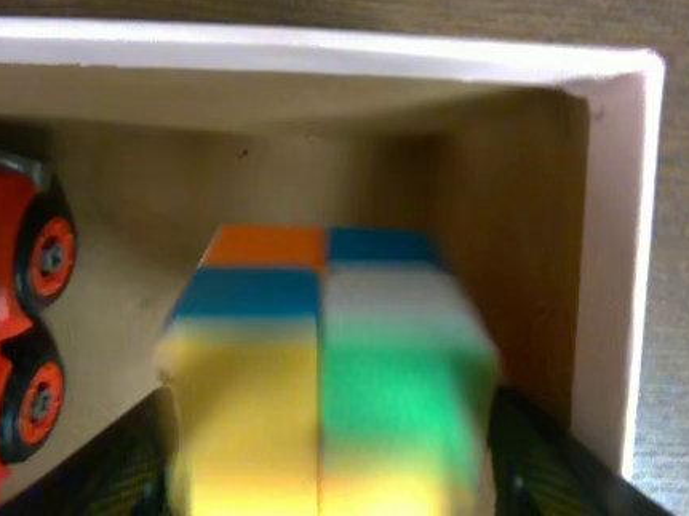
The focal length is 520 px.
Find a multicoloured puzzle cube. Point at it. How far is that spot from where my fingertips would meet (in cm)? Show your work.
Where the fingertips would meet: at (318, 416), depth ≈ 9.5 cm
Multicoloured puzzle cube: at (326, 350), depth ≈ 7.3 cm
Ahead = object depth - fingertip depth = 7.3 - 9.5 = -2.2 cm
Right of the fingertips ≈ 0.1 cm
Down from the fingertips ≈ -1.7 cm
Straight-line distance = √(ahead² + right² + down²) = √((-2.2)² + 0.1² + (-1.7)²) = 2.8 cm
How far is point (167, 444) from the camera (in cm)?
8.4
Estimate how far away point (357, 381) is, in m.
0.073
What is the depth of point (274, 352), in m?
0.073
